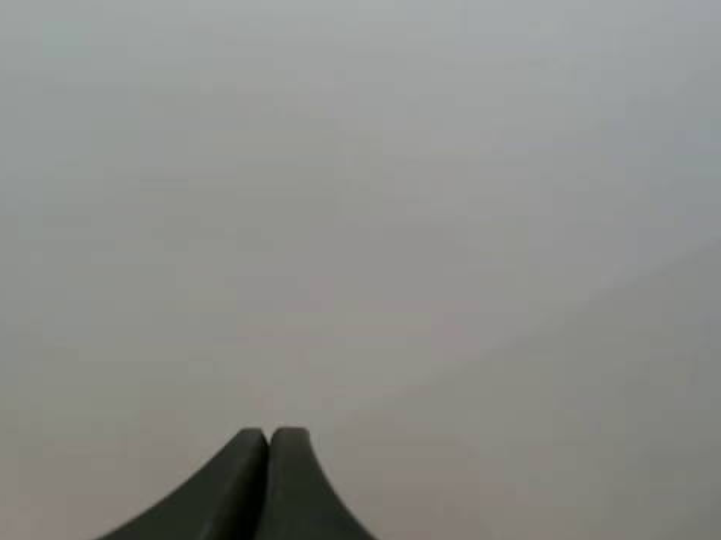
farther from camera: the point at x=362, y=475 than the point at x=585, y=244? Yes.
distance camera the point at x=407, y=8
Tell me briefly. Close to 32.4 cm.
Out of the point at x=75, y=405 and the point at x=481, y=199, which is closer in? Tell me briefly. The point at x=481, y=199 is closer to the camera.
